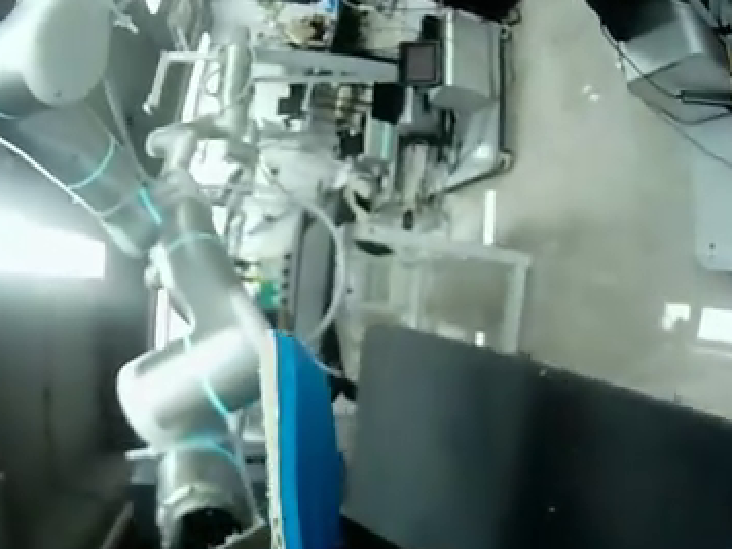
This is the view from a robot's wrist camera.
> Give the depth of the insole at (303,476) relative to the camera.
84 mm from the camera.
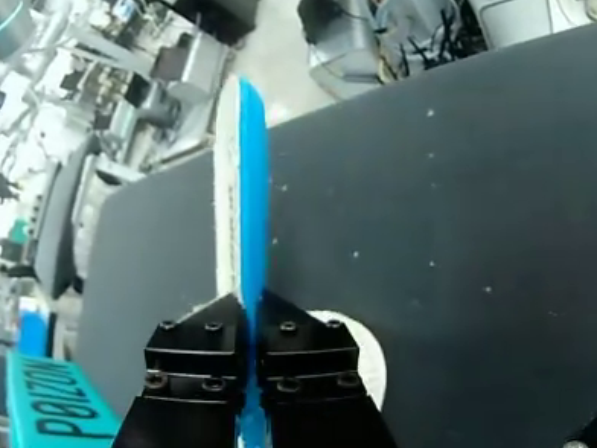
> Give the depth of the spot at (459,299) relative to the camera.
153 mm from the camera.
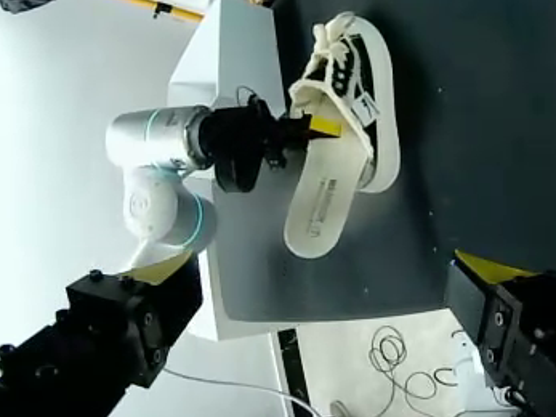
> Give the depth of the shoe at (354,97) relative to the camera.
373 mm from the camera.
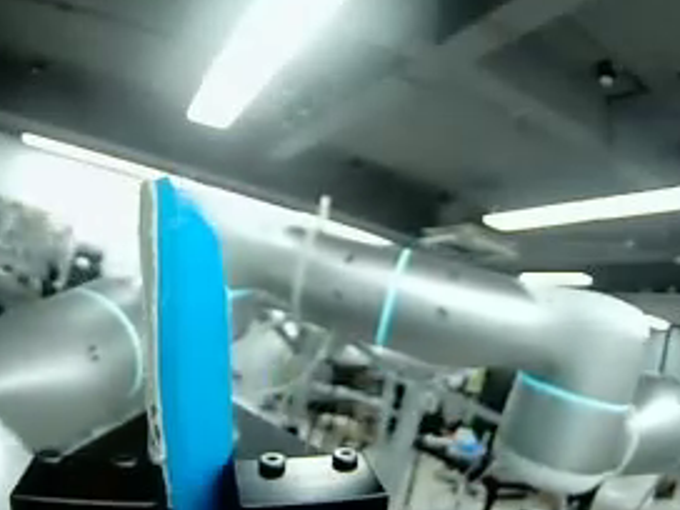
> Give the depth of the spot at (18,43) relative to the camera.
3421 mm from the camera.
